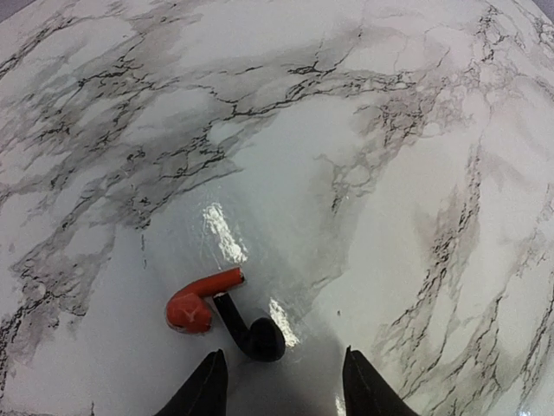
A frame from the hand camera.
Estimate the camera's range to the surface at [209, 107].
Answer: Approx. 12.1 centimetres
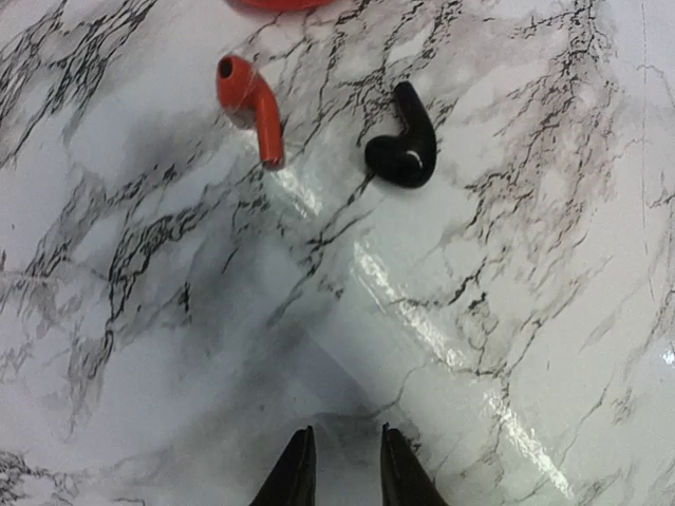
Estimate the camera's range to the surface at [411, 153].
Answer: Approx. 8.8 centimetres
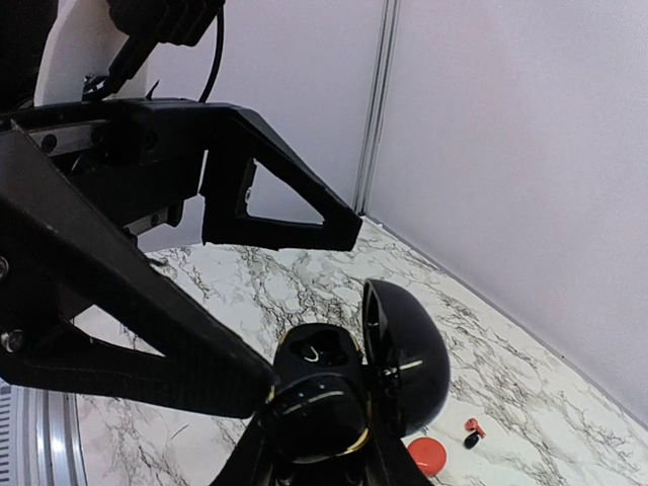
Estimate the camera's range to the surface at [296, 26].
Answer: Approx. 65.9 centimetres
